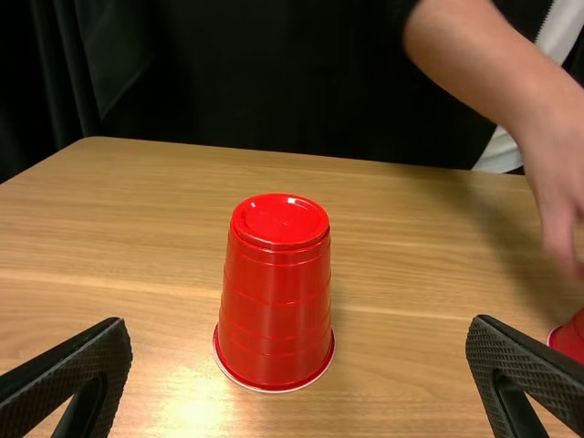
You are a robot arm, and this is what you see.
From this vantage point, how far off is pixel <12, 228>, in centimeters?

38.2 centimeters.

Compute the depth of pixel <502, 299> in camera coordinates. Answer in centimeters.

33.9 centimeters.

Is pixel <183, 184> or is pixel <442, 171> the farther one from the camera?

Pixel <442, 171>.

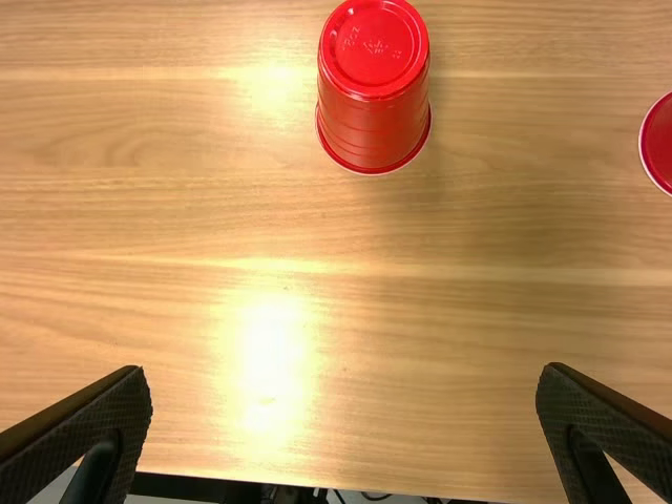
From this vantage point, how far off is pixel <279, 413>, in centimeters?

33.5 centimeters.

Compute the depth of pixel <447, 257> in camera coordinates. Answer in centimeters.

33.1 centimeters.

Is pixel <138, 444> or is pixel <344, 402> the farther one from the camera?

Pixel <344, 402>.

